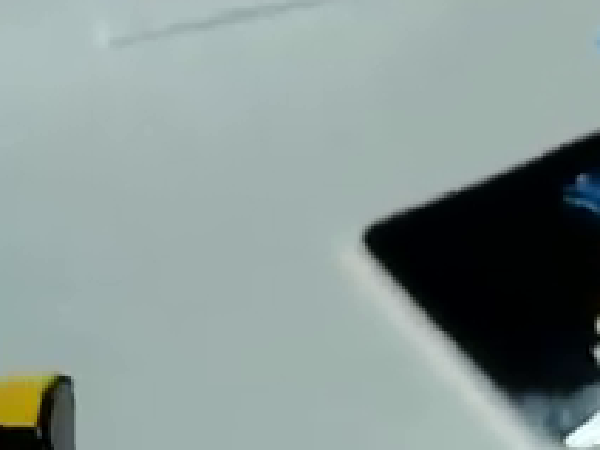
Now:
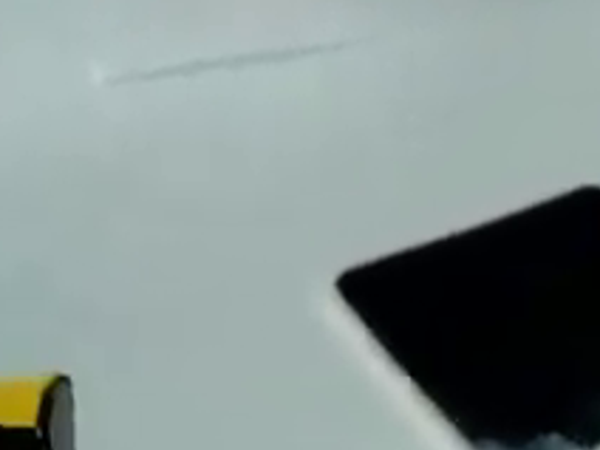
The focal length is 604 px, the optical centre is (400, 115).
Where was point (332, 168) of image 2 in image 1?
[350, 116]
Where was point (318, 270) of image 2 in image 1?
[342, 226]
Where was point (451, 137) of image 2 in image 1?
[472, 78]
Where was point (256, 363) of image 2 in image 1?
[279, 327]
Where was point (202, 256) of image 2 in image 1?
[218, 215]
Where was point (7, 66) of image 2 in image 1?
[9, 38]
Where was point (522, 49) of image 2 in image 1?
out of view
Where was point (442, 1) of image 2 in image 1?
out of view
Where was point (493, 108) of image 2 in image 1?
[514, 48]
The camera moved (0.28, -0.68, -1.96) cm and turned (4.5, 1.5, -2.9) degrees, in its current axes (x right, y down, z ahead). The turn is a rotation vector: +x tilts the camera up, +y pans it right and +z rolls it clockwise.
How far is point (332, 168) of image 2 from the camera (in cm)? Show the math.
Same point in image 1: (350, 116)
Lens distortion: small
Without the rotation = (350, 116) rotated by (-4.5, -1.5, 2.9) degrees = (333, 161)
Disparity in y = 161 - 168 = -7 px, too small to triangulate
Estimated depth ≈ 43.3 cm
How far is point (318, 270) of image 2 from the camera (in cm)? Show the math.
Same point in image 1: (342, 226)
Lens distortion: small
Without the rotation = (342, 226) rotated by (-4.5, -1.5, 2.9) degrees = (318, 273)
Disparity in y = 273 - 270 = 3 px, too small to triangulate
Estimated depth ≈ 33.0 cm
